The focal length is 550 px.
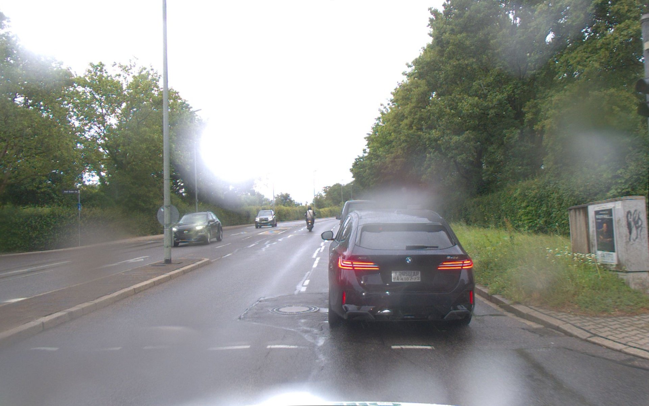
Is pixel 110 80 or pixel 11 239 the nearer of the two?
pixel 11 239

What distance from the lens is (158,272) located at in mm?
12832

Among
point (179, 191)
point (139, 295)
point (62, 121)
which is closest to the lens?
point (139, 295)

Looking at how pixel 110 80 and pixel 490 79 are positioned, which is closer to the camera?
pixel 490 79

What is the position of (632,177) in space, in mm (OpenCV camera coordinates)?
(8244, -579, 14875)

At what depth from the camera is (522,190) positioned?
22.8 m

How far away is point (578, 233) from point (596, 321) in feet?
12.6

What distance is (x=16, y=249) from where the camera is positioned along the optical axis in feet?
108

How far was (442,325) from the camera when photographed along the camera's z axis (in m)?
6.00

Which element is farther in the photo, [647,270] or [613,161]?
[613,161]

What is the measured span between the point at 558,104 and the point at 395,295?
15.8 m

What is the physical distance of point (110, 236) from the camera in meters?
35.9

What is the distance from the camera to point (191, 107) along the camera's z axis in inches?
2040

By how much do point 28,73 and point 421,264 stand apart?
37.4 metres

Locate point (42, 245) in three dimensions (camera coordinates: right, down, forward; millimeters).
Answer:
(-17528, 2644, 33294)

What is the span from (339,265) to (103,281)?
23.7ft

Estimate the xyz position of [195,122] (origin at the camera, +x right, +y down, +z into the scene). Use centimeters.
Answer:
(-1189, -648, 4820)

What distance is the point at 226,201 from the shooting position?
222ft

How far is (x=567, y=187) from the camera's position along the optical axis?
19.2 m

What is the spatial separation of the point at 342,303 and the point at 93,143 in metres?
40.3

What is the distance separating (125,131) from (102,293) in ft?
120

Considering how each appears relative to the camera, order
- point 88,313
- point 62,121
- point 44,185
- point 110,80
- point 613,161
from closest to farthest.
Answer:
point 88,313 < point 613,161 < point 62,121 < point 110,80 < point 44,185

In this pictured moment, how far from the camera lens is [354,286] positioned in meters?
6.15
